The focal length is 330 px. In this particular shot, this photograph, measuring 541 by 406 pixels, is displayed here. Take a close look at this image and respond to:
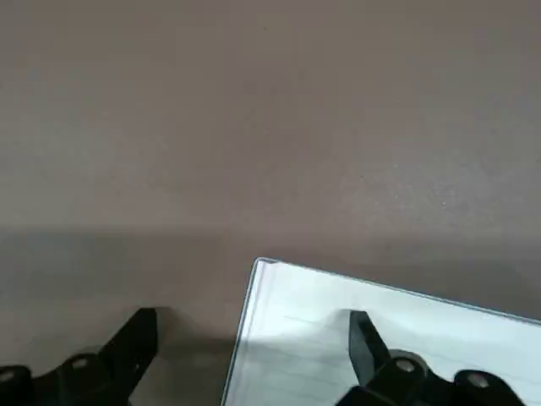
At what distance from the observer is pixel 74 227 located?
0.494 feet

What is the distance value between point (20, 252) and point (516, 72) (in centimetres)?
24.8

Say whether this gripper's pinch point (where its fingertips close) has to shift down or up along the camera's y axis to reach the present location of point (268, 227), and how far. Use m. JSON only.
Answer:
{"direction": "up", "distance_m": 0.042}

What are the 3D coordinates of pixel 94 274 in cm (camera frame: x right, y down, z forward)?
(-8.2, 3.1, 15.0)

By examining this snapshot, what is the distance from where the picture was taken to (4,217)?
0.494 ft

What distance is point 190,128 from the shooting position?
0.153 m

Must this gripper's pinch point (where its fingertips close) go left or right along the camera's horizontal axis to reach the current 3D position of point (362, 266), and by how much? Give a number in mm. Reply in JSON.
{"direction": "right", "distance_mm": 50}

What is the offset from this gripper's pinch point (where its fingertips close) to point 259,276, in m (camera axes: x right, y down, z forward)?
(0.003, -0.021, -0.012)

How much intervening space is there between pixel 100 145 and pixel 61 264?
58mm

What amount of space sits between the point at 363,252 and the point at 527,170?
3.44 inches

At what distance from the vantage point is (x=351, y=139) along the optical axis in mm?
153

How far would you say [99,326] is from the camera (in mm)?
149

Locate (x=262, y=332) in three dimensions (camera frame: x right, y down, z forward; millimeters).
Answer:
(-4, 55, 143)

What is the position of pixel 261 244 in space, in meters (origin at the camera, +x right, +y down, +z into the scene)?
(-0.005, 0.017, 0.151)

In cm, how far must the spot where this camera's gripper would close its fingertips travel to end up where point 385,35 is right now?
14.7

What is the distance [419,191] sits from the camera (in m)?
0.153

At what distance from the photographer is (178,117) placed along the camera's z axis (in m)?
0.153

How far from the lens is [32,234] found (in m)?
0.150

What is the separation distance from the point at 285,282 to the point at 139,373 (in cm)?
6.6

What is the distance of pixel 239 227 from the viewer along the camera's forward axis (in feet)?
0.495

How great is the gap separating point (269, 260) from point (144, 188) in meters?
0.067

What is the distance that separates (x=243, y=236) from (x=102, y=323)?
0.248 feet
